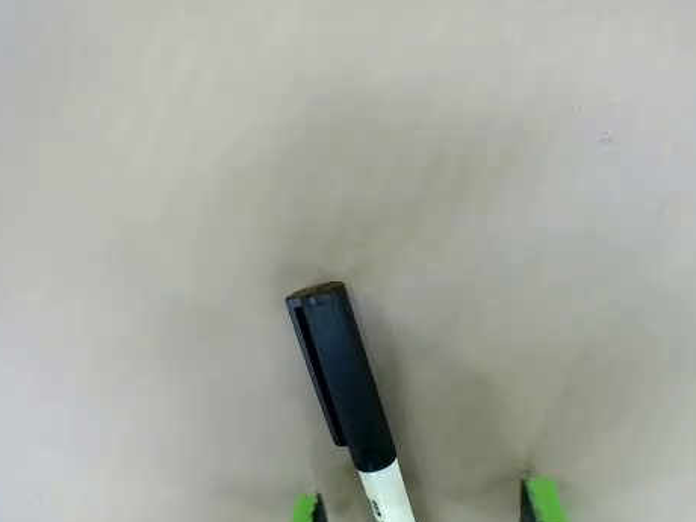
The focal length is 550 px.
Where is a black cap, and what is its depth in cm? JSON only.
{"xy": [320, 309], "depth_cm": 12.9}
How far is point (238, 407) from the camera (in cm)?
15.3
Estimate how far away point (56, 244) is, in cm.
14.0
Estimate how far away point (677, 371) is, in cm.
14.2
